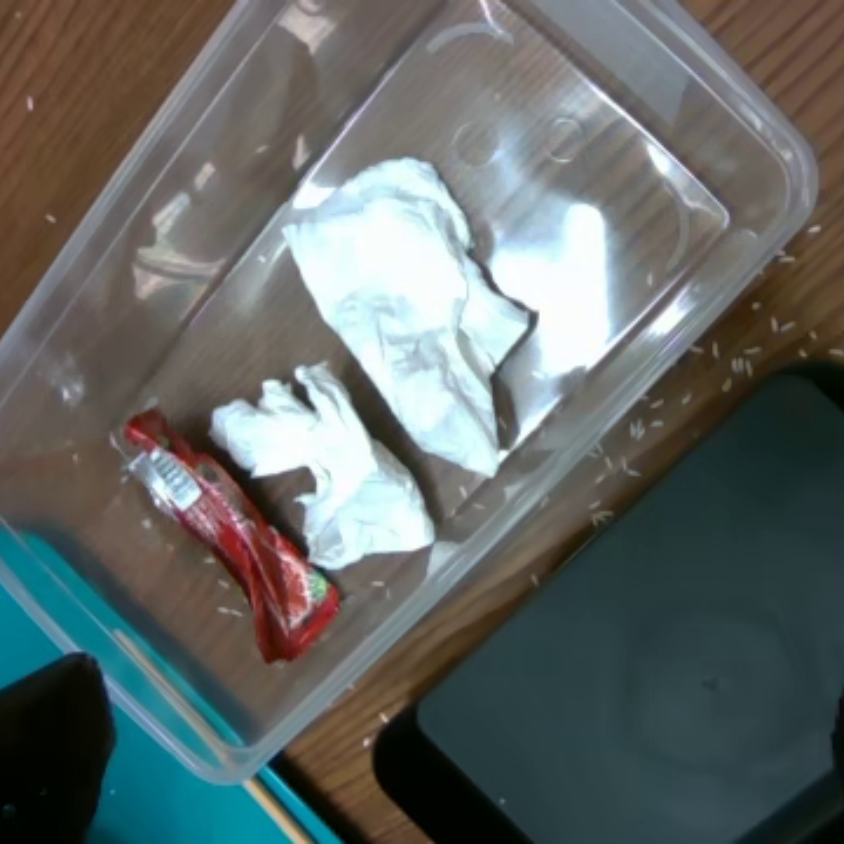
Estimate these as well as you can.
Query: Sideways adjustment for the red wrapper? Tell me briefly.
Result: Around 0.132 m to the left.
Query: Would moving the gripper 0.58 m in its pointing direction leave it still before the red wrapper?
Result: no
